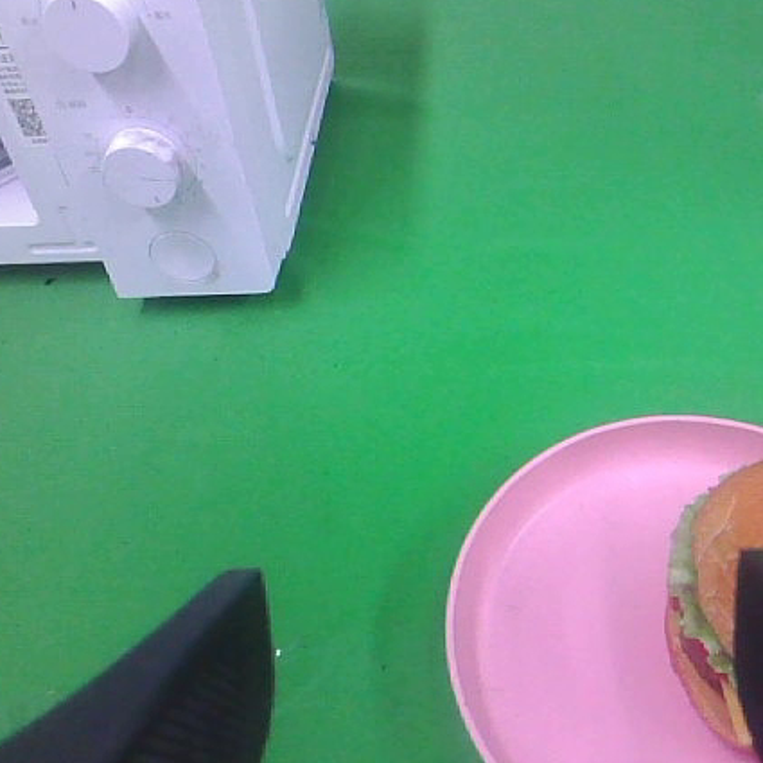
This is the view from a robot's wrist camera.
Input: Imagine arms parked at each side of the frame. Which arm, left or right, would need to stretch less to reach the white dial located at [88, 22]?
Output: left
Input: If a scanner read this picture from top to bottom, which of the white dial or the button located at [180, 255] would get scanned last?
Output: the button
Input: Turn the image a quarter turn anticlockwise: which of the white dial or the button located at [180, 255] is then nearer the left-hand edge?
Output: the white dial
